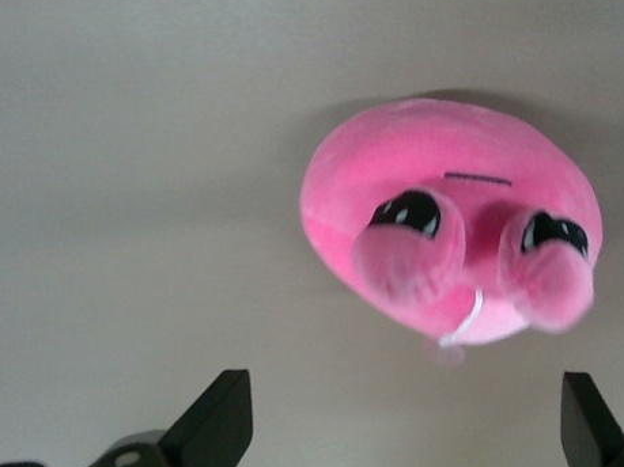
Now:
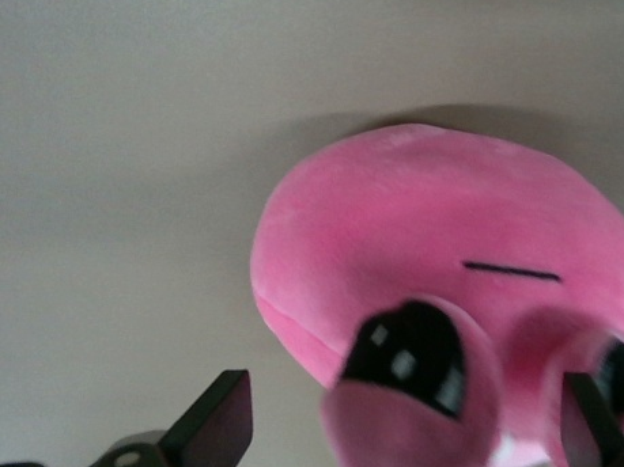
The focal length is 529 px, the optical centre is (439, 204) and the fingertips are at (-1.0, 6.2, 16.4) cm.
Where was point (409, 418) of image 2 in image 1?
[403, 238]
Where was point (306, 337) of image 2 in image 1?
[340, 239]
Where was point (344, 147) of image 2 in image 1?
[366, 113]
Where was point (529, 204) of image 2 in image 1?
[492, 139]
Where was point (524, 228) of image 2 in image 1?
[487, 152]
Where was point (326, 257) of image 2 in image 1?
[354, 178]
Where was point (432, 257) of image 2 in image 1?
[425, 170]
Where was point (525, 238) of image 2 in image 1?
[488, 158]
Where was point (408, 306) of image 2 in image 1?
[406, 192]
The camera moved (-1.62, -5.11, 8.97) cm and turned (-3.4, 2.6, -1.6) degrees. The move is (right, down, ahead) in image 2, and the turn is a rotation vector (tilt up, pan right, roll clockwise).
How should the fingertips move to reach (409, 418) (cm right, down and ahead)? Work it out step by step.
Match in image 1: (403, 238)
Lens distortion: small
Corrected for the turn = (403, 238) rotated by (3.4, -2.6, 1.6) degrees = (378, 205)
Shift in y = 205 - 418 = -213 px
Pixels from centre = 205 - 204 = 1 px
Depth = (focal length · move down - pixels from centre · move ahead) / shift = (529 · (-5.11) - 1 · 8.97) / (-213) = (-2703.19 - 8.97) / (-213) = -2712.16 / (-213) = 12.7 cm
Right of the camera = (x - centre x) · depth / focal length = (409 - 439) · 12.7 / 529 = -0.7 cm
Down from the camera = (y - centre y) · depth / focal length = (418 - 204) · 12.7 / 529 = 5.1 cm
Offset = (right, down, depth) - fingertips = (-0.7, 5.1, 12.7) - (-1.0, 6.2, 16.4) = (0.3, -1.1, -3.7) cm
Would closing now pinch that exact spot? maybe
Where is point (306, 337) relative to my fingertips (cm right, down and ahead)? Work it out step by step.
Match in image 1: (340, 239)
Lens distortion: small
Corrected for the turn = (340, 239) rotated by (3.4, -2.6, 1.6) degrees = (315, 205)
Shift in y = 205 - 337 = -132 px
Pixels from centre = 205 - 204 = 1 px
Depth = (focal length · move down - pixels from centre · move ahead) / shift = (529 · (-5.11) - 1 · 8.97) / (-132) = (-2703.19 - 8.97) / (-132) = -2712.16 / (-132) = 20.5 cm
Right of the camera = (x - centre x) · depth / focal length = (306 - 439) · 20.5 / 529 = -5.2 cm
Down from the camera = (y - centre y) · depth / focal length = (337 - 204) · 20.5 / 529 = 5.2 cm
Offset = (right, down, depth) - fingertips = (-5.2, 5.2, 20.5) - (-1.0, 6.2, 16.4) = (-4.2, -1.0, 4.1) cm
Would closing now pinch that exact spot? no
